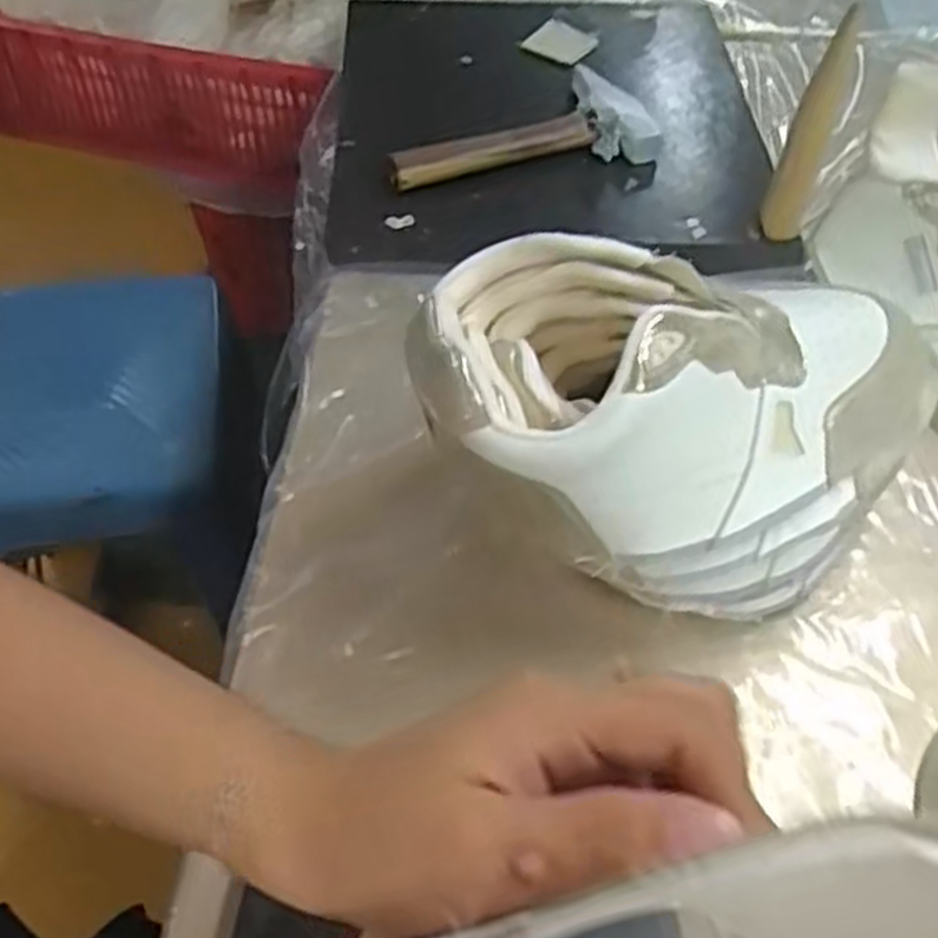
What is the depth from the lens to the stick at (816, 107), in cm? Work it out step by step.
Edge pixels: (859, 3), (772, 240)
True size parallel to the image plane ≈ 14.7 cm
Apparent size = √((859 − 772)² + (240 − 3)²) = 252 px
Focal length ≈ 970 px
Depth = focal length × true size / apparent size = 970 × 14.7 / 252 = 56.6 cm
